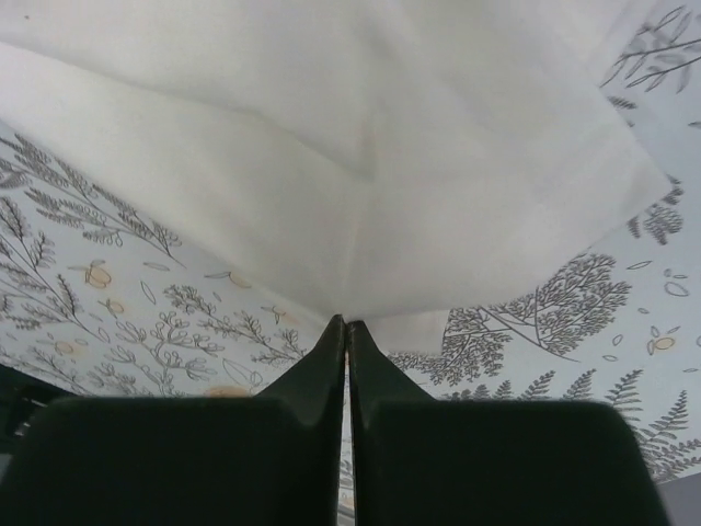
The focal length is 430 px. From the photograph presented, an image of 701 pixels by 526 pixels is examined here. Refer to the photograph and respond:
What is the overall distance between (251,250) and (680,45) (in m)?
0.146

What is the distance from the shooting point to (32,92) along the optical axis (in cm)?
13.7

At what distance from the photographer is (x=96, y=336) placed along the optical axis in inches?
8.63

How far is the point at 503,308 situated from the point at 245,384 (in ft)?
0.459

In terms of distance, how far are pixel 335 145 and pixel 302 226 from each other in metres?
0.034

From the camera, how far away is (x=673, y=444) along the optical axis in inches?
9.05

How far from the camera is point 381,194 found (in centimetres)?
14.8

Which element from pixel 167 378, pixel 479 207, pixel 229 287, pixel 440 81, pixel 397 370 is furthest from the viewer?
pixel 167 378

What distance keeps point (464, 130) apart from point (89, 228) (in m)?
0.149

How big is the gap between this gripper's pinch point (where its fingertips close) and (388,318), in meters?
0.037

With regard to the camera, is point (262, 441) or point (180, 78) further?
point (180, 78)

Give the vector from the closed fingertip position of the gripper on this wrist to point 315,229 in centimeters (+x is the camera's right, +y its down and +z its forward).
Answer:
(-1.1, -3.3, 1.0)

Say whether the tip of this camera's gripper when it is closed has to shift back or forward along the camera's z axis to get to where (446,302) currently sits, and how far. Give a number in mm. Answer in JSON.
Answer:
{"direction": "forward", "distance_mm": 24}

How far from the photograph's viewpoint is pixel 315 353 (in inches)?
4.14

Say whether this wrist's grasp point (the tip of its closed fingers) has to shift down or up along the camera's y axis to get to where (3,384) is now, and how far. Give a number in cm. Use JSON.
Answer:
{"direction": "down", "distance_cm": 5.2}

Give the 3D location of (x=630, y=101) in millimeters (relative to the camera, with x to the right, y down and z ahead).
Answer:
(80, -47, 121)

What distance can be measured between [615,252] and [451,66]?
9.2 cm

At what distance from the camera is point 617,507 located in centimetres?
2.9

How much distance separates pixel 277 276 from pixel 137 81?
3.27 inches

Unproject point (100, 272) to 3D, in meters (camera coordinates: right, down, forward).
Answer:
(-0.110, 0.002, 0.188)

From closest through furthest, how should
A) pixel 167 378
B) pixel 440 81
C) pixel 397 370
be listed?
pixel 397 370 → pixel 440 81 → pixel 167 378

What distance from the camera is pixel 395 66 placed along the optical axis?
121mm

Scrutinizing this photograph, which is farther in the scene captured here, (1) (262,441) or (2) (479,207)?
(2) (479,207)

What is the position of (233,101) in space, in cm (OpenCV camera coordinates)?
(-3.6, -5.2, 13.3)

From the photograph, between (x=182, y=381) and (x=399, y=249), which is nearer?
(x=399, y=249)

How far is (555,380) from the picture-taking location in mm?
205

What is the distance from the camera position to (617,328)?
0.587 feet
